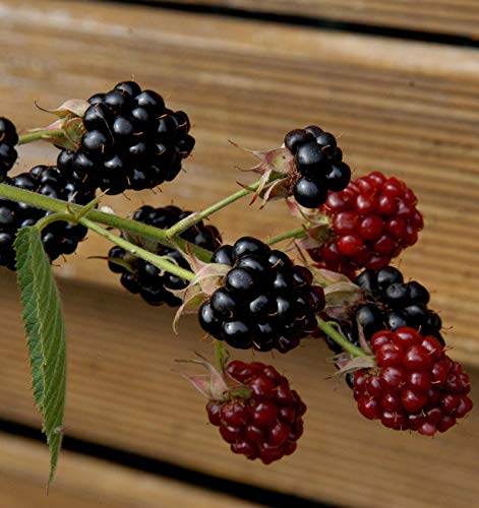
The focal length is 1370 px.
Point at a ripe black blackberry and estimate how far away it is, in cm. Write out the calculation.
Location: (129, 141)
Endpoints: (64, 167), (187, 118)
Span in the image = √((187 - 64)² + (167 - 118)²) = 132 px
Actual span ≈ 2.4 cm
Depth = focal length × actual span / span in the image = 1370 × 2.4 / 132 = 24.9 cm
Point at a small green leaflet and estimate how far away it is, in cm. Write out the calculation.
Location: (43, 334)
Endpoints: (31, 227), (51, 481)
Span in the image = √((51 - 31)² + (481 - 227)²) = 255 px
Actual span ≈ 4.1 cm
Depth = focal length × actual span / span in the image = 1370 × 4.1 / 255 = 22.0 cm
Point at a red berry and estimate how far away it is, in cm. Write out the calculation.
Location: (368, 224)
Endpoints: (319, 266), (408, 188)
Span in the image = √((408 - 319)² + (266 - 188)²) = 118 px
Actual span ≈ 2.3 cm
Depth = focal length × actual span / span in the image = 1370 × 2.3 / 118 = 26.7 cm
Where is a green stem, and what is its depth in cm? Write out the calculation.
Location: (138, 251)
Endpoints: (79, 219), (192, 278)
Span in the image = √((192 - 79)² + (278 - 219)²) = 127 px
Actual span ≈ 2.2 cm
Depth = focal length × actual span / span in the image = 1370 × 2.2 / 127 = 23.7 cm
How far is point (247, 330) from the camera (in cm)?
22.6
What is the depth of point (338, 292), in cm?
25.4
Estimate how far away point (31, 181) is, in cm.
25.0
